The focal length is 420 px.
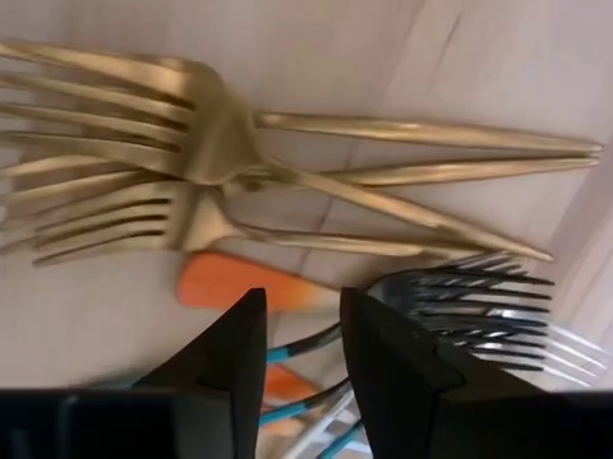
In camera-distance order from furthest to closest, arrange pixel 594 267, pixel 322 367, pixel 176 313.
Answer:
pixel 594 267 → pixel 322 367 → pixel 176 313

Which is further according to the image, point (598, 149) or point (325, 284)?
point (598, 149)

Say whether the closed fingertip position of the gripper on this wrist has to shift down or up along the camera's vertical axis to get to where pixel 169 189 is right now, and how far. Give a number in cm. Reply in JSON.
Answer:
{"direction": "up", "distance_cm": 3.0}

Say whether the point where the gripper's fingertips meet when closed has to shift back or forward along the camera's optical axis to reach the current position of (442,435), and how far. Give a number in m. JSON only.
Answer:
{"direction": "back", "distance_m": 0.049}

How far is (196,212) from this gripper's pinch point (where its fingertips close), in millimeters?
42

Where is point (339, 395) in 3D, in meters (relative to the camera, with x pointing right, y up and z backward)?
(0.013, -0.071, -0.177)

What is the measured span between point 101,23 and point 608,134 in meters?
0.200

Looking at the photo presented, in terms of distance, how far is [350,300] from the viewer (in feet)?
0.326

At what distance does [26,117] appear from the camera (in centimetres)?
9.7

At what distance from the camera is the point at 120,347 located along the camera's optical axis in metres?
0.132

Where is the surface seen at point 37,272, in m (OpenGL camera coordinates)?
(-0.078, -0.012, -0.112)

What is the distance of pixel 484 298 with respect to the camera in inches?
7.32

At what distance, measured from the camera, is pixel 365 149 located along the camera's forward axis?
0.461 feet

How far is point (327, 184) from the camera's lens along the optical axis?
13.8 cm

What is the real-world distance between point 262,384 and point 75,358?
0.259 ft

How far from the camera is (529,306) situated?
8.16 inches

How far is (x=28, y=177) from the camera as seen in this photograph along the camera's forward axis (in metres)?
0.102

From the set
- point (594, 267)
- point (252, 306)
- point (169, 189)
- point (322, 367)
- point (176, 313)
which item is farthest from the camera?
point (594, 267)

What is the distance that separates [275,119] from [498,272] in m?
0.124

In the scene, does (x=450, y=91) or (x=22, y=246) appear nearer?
(x=22, y=246)

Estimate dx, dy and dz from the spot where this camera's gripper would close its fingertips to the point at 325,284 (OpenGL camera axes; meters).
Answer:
(0.006, -0.001, -0.045)

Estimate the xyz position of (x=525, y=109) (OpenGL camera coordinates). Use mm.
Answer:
(82, 45, -163)

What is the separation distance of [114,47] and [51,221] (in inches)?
1.95

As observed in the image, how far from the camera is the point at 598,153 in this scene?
18.9 cm

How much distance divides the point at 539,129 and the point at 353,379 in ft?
0.431

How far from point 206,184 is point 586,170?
169mm
